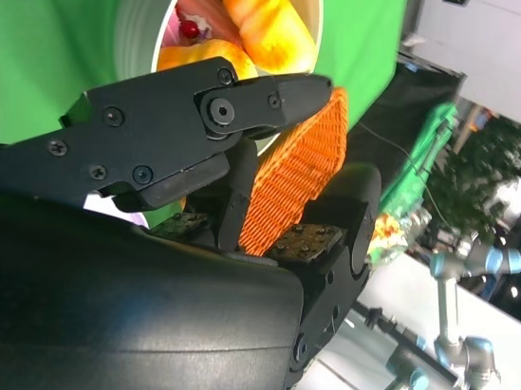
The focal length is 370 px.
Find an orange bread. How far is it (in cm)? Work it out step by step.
Pixel: (277, 40)
Opposite edges: (241, 36), (291, 5)
Size in pixels = √((291 − 241)² + (36 − 5)²) = 59 px
Physical size ≈ 4.2 cm
Distance from the camera = focal length × physical size / size in pixels = 370 × 4.2 / 59 = 26.3 cm
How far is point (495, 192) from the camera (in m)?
4.43
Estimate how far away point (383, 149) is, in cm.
113.9
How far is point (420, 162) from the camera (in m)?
1.22
